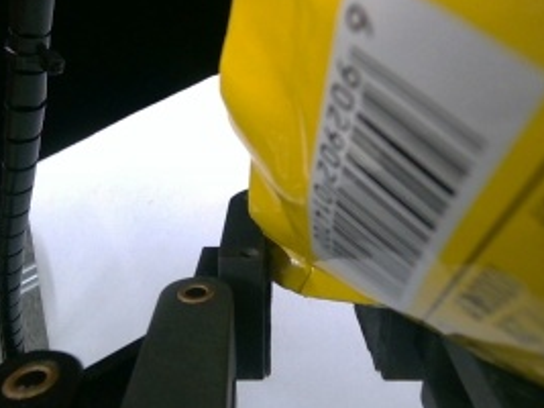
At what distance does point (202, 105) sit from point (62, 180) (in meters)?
0.125

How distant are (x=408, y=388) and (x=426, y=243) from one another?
0.507 feet

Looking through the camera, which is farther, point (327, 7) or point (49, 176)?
point (49, 176)

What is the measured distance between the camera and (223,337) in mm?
65

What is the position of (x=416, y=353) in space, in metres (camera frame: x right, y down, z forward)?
(0.027, 0.028, 0.082)

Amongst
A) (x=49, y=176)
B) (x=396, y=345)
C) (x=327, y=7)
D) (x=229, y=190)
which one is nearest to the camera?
(x=327, y=7)

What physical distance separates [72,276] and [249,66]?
0.803 ft

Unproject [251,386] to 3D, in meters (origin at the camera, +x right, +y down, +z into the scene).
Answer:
(-0.010, 0.087, 0.211)

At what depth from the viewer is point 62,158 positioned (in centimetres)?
36.2

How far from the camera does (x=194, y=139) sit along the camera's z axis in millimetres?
337

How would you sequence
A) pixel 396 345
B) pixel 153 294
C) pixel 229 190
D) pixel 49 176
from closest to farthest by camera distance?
pixel 396 345 < pixel 153 294 < pixel 229 190 < pixel 49 176

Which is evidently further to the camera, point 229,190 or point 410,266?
point 229,190

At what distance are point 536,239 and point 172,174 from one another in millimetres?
288

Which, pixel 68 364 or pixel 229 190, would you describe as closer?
pixel 68 364

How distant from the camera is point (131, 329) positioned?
246 millimetres

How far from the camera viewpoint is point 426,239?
0.206 feet

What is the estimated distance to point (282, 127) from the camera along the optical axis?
72mm

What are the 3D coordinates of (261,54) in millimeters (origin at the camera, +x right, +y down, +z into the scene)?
(-2, -26, 77)

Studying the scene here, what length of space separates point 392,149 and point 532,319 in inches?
1.15

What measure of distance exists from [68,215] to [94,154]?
0.061 m

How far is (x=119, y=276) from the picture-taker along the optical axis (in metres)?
0.272

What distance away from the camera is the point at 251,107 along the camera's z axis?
0.084 meters

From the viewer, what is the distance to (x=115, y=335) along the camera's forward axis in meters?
0.246
